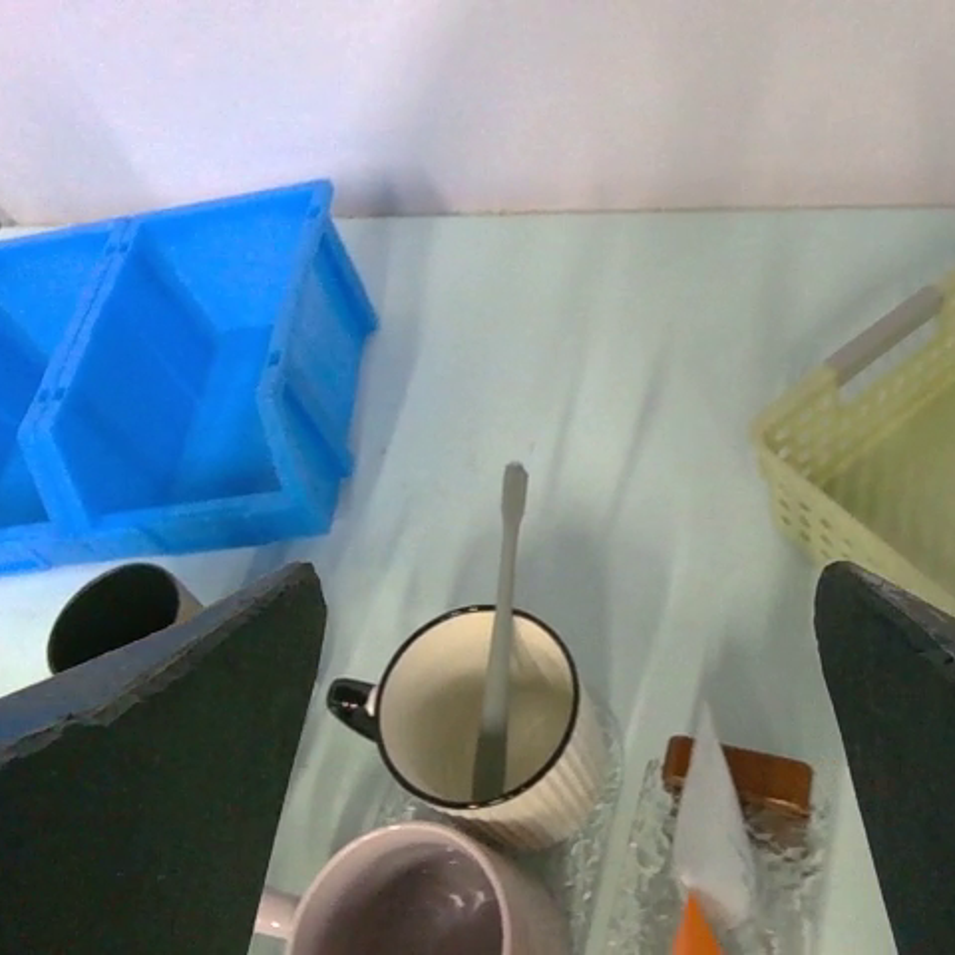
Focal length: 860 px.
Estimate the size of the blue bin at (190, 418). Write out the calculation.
True size ~ 20.4 cm
Edge pixels: (33, 408), (360, 349)
Size in the image = sqrt((360 - 33)**2 + (408 - 349)**2) = 332 px
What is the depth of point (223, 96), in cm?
70.5
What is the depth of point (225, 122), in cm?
72.5
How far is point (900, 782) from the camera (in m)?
0.111
